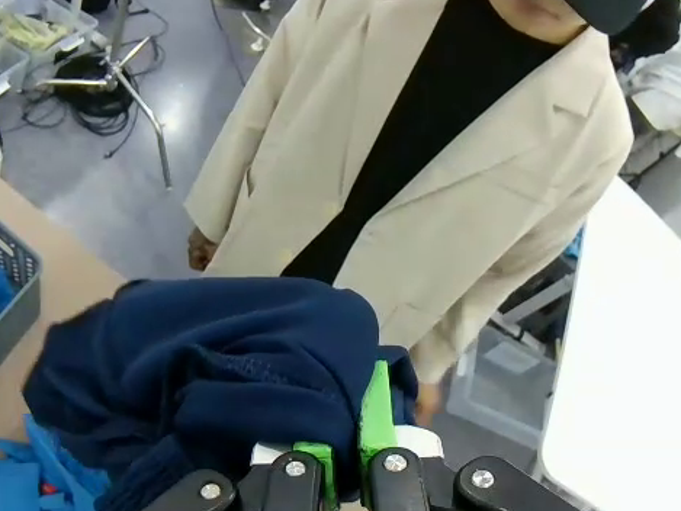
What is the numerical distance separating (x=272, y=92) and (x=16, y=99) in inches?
67.30

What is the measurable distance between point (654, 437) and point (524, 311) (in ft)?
3.46

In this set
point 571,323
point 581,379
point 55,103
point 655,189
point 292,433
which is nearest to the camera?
point 292,433

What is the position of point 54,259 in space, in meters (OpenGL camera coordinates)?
(-0.435, 0.000, -0.723)

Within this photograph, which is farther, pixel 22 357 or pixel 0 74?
pixel 0 74

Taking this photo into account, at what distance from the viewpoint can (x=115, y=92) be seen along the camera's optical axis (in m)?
2.00

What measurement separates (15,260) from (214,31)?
7.175 ft

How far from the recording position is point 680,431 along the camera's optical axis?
44.31 inches

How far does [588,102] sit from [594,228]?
3.369 feet

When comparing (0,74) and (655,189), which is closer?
(0,74)

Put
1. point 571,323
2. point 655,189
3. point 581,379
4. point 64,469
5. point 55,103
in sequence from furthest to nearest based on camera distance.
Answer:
1. point 655,189
2. point 55,103
3. point 571,323
4. point 581,379
5. point 64,469

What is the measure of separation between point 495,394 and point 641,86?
1.84 m

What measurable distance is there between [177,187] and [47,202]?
497mm

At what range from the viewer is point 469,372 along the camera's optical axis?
1.93 meters

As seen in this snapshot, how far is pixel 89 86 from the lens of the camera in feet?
6.25

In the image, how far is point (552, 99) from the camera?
502 millimetres

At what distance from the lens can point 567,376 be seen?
1.05 meters

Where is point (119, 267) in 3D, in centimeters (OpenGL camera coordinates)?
(-74.1, -3.4, -166.9)

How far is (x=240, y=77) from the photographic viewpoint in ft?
7.72

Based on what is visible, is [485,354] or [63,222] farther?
[485,354]

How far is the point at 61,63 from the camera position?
76.97 inches

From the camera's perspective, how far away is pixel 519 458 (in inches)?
77.26

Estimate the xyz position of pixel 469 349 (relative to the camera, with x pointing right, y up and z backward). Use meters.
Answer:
(0.504, -0.364, -1.997)
